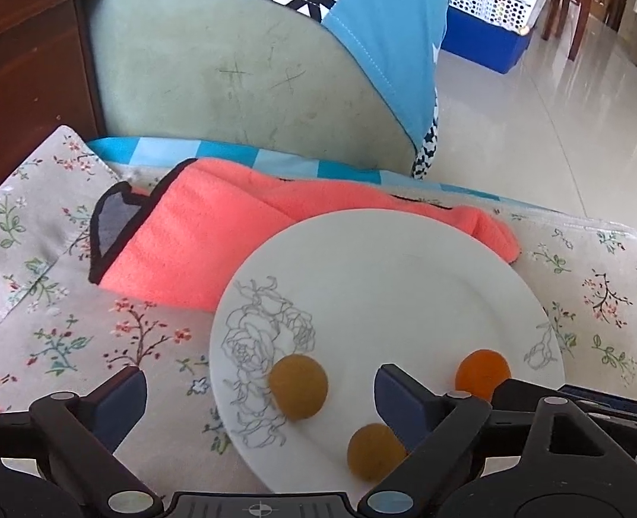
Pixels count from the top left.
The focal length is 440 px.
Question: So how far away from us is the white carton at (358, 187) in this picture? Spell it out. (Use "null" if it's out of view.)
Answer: null

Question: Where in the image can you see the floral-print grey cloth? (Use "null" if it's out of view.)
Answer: (24, 308)

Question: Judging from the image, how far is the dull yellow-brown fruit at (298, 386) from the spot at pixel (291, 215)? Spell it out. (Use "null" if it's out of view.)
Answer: one hundred twenty-eight millimetres

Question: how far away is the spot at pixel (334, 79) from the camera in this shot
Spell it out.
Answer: three hundred forty-four millimetres

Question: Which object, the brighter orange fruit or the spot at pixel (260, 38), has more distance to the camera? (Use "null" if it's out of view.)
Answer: the spot at pixel (260, 38)

